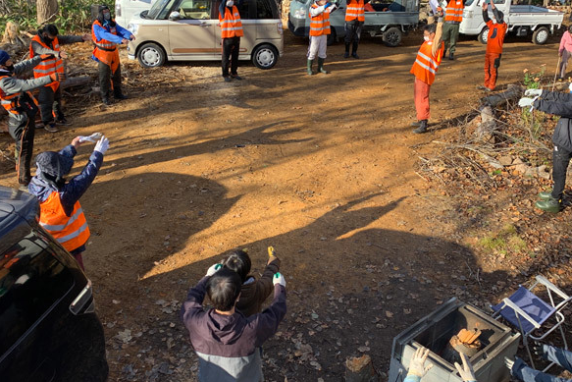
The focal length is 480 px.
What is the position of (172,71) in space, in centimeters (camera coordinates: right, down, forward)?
(-273, -288, 1151)

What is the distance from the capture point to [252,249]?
5669 millimetres

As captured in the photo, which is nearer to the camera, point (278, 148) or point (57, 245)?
point (57, 245)

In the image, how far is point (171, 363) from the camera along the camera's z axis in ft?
13.8

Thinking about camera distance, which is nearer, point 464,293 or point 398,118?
point 464,293

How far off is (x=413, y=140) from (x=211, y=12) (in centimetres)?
595

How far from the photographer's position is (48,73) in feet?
26.1

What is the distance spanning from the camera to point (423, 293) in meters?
5.09

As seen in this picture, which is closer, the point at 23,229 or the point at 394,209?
the point at 23,229

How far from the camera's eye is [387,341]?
4514 millimetres

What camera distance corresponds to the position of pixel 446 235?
19.7ft

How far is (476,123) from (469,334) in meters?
5.87

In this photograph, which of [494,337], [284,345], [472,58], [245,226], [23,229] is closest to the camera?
[23,229]

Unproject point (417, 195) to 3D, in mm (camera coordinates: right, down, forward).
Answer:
(1879, 68, 6842)

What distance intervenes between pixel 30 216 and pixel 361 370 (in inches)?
104

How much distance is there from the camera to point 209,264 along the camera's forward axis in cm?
544

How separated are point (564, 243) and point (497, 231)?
824 millimetres

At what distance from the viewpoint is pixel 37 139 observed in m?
8.28

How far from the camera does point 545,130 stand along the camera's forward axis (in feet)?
28.1

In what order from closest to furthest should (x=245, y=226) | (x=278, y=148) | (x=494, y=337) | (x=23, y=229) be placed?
(x=23, y=229) → (x=494, y=337) → (x=245, y=226) → (x=278, y=148)

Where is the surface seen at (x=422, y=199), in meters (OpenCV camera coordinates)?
(1.92, 0.12, 6.74)

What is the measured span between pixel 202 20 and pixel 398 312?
29.0 ft

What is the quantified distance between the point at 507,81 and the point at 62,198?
10.7m
